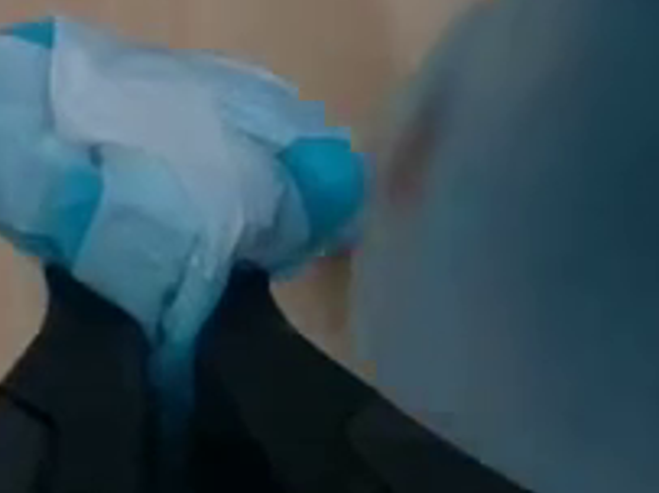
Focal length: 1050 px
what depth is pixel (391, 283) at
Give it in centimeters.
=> It's 34.7 cm away.
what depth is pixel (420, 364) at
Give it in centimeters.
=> It's 32.6 cm away.
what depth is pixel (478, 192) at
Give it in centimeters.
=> It's 30.2 cm away.
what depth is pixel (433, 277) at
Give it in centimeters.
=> It's 32.2 cm away.
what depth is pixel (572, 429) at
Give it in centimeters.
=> It's 28.2 cm away.
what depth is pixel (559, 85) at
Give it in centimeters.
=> It's 27.9 cm away.
